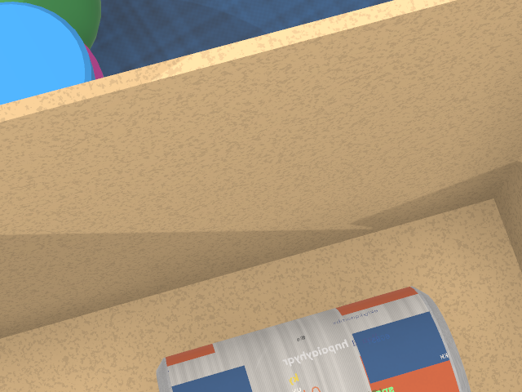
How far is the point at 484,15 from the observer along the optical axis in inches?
12.35

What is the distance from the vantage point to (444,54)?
332 millimetres

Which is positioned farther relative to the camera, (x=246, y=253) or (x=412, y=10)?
(x=246, y=253)

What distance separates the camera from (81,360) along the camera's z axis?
1.599 feet

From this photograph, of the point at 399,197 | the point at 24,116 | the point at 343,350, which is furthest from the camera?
the point at 399,197

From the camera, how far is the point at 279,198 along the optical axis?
0.417 m

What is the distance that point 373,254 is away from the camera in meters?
0.502

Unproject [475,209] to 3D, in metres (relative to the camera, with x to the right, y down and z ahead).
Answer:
(0.096, 0.006, 0.508)

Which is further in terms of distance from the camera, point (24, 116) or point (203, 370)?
point (203, 370)

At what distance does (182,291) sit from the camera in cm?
49.7

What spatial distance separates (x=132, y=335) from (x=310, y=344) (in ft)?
0.333

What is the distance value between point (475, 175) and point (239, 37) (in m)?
0.140

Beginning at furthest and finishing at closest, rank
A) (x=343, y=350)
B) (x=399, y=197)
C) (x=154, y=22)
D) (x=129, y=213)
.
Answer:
(x=154, y=22) → (x=399, y=197) → (x=343, y=350) → (x=129, y=213)

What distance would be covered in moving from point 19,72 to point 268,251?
0.469 feet

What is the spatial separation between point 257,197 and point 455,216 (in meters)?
0.133

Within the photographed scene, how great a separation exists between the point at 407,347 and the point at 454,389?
0.074 ft

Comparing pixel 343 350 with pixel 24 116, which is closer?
pixel 24 116

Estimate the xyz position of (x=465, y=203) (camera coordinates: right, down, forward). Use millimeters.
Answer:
(91, 3, 504)

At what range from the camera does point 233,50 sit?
295 mm

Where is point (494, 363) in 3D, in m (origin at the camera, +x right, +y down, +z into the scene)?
(0.100, 0.072, 0.487)

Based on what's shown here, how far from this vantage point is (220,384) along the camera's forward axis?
41.4cm

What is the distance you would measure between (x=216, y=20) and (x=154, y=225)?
0.547ft

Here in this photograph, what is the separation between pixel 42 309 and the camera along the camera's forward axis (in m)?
0.465
